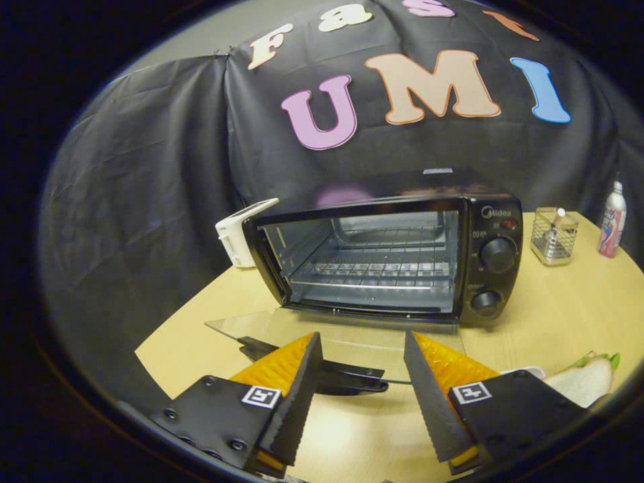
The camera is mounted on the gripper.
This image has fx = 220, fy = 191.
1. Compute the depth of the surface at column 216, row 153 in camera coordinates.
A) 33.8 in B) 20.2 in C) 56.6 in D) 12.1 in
A
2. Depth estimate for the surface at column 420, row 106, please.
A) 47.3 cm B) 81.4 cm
A
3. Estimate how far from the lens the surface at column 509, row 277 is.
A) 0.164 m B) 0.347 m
A
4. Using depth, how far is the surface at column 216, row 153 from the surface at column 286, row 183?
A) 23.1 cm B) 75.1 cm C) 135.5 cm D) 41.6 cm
D
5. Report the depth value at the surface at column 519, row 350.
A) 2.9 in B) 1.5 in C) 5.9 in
C
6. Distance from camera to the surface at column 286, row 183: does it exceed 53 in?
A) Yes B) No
B
